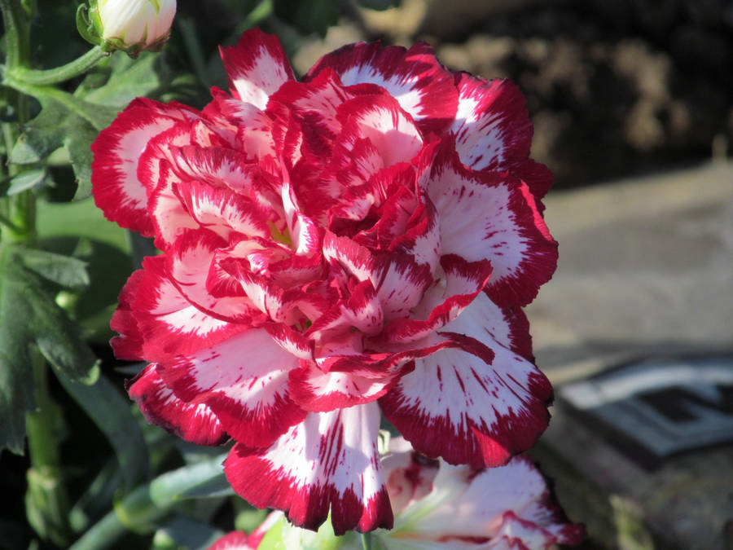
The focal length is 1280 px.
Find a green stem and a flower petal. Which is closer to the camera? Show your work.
Green stem: pixel (61, 70), depth ≈ 18.8 cm
Flower petal: pixel (472, 393), depth ≈ 15.8 cm
Comparison: 15.8 < 18.8
Answer: flower petal
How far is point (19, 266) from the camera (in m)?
0.207
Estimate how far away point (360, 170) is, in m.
0.157
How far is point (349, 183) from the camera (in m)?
0.156
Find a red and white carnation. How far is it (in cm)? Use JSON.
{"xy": [332, 270], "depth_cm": 15.4}
